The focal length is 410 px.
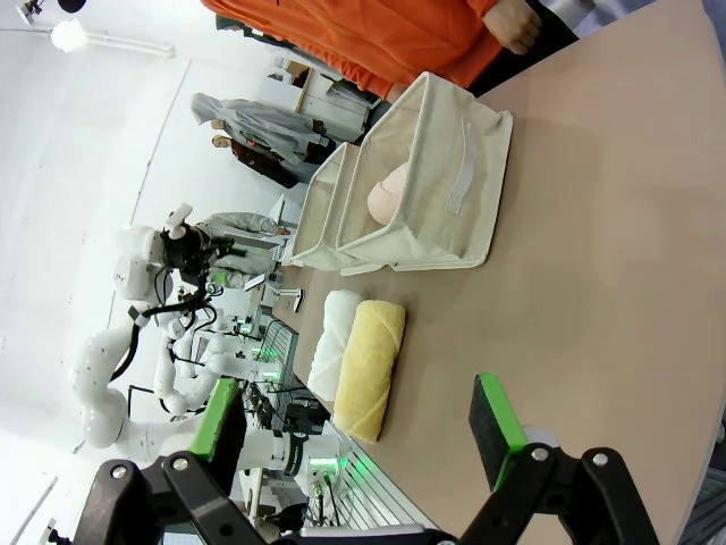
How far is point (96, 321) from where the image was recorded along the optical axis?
4014mm

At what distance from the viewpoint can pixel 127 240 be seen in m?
0.833

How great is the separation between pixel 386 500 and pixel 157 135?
193.64 inches

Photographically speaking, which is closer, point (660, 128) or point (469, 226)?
point (660, 128)

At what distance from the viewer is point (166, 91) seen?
442.5 centimetres

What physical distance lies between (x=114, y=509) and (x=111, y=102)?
5.592 m

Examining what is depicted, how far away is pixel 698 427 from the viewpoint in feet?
0.655

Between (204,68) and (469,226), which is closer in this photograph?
(469,226)

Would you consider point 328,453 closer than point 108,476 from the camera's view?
No

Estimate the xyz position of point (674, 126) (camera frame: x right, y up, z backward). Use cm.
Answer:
(26.3, 13.0, -26.2)

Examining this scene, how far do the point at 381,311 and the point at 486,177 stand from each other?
0.824 ft

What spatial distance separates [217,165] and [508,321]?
15.994 ft

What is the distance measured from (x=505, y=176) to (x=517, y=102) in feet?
0.361

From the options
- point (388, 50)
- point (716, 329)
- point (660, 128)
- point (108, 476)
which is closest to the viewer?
point (108, 476)

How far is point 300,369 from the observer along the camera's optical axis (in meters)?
1.178

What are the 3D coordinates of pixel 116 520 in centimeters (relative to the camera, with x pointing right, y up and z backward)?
(-5.9, -5.7, -7.4)

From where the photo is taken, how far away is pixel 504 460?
0.104 metres

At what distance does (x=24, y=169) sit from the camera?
12.128ft

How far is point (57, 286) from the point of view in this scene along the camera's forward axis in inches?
151.47

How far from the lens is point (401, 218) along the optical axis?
446mm

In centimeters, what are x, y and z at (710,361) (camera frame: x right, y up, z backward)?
(23.5, -5.5, -20.5)

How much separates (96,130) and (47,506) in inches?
165.16

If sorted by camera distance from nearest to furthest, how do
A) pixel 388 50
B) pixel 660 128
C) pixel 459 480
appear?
pixel 660 128 → pixel 459 480 → pixel 388 50
